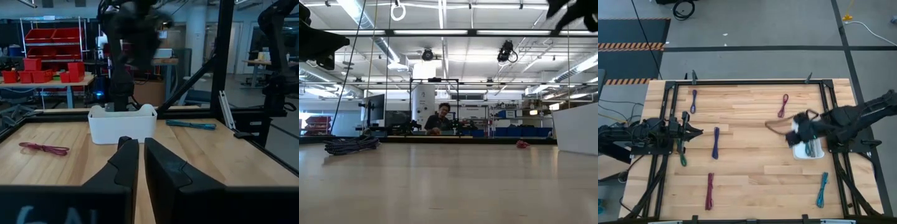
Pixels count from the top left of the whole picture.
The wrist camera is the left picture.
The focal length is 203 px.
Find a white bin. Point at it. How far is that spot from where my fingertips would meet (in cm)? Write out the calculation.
Where the fingertips would meet: pixel (144, 149), depth ≈ 11.0 cm
White bin: pixel (121, 123), depth ≈ 54.9 cm
Ahead = object depth - fingertip depth = 54.9 - 11.0 = 43.9 cm
Right of the fingertips ≈ -2.2 cm
Down from the fingertips ≈ 0.6 cm
Straight-line distance = √(ahead² + right² + down²) = √(43.9² + (-2.2)² + 0.6²) = 44.0 cm
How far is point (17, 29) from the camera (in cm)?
411.3
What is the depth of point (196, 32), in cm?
467.6
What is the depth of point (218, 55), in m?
0.71
